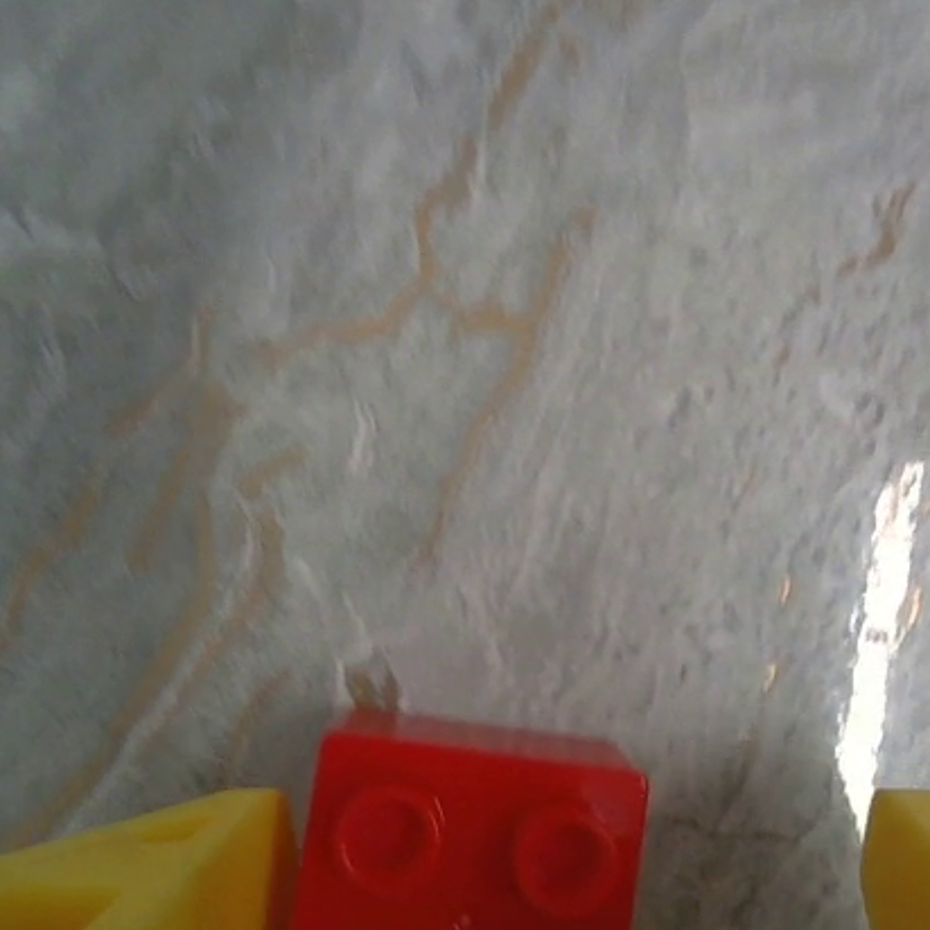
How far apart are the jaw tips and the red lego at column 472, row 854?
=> 1.5 centimetres
